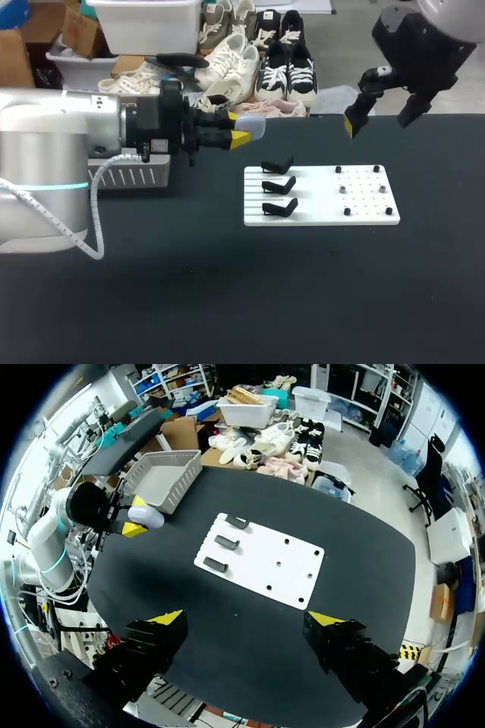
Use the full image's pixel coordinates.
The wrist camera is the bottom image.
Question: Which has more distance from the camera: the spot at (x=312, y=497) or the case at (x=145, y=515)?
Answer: The spot at (x=312, y=497)

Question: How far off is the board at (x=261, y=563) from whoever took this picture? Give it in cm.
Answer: About 37.9 cm

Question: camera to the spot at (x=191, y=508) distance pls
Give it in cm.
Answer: About 46.5 cm

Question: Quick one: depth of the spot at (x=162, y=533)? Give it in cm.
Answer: About 45.2 cm

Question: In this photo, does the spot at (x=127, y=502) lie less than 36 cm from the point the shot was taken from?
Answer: Yes

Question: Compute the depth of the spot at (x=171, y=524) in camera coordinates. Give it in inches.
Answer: About 18.0 in

